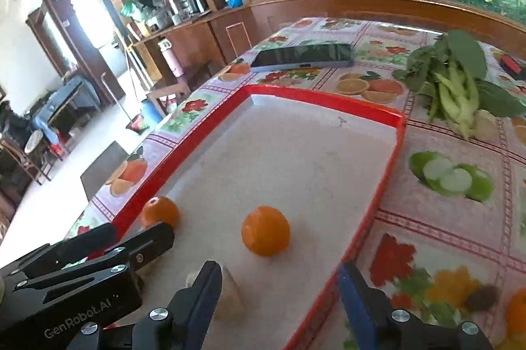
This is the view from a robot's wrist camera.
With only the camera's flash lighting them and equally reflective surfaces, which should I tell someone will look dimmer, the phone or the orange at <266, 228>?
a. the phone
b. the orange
a. the phone
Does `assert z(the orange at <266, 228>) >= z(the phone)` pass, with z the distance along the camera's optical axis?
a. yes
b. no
b. no
